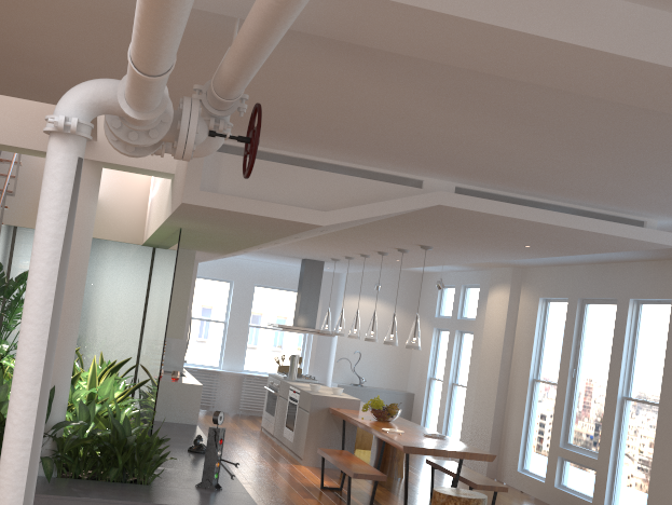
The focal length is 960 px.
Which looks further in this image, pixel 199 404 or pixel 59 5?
pixel 199 404

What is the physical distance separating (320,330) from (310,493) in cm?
351

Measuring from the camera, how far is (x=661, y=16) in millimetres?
3037

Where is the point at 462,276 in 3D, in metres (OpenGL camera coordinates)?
(1.89, -0.36, -14.22)

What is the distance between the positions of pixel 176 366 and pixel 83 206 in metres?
6.48

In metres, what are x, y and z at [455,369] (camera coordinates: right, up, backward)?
(1.78, -1.74, -14.09)

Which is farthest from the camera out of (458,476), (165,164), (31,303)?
(458,476)

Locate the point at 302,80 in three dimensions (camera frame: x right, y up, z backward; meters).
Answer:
(-0.14, 0.75, -4.22)

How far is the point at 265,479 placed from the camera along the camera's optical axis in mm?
9755

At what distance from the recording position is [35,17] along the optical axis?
152 inches

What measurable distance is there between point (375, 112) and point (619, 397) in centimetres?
597

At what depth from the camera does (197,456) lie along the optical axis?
8.29 meters

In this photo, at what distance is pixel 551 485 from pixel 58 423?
20.0 ft

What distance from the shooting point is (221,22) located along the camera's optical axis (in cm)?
355

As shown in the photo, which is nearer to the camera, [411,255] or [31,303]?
[31,303]

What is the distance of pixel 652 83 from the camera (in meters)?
3.24

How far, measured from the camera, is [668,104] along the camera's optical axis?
3461mm

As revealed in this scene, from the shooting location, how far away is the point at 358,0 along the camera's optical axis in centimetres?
286

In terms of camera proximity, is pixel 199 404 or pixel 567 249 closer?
pixel 567 249

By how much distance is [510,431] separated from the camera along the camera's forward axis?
1178cm

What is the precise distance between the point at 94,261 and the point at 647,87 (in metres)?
8.60

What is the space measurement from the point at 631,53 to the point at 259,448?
9.68 m

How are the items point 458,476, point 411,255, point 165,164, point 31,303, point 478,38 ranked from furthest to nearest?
point 411,255, point 458,476, point 165,164, point 478,38, point 31,303
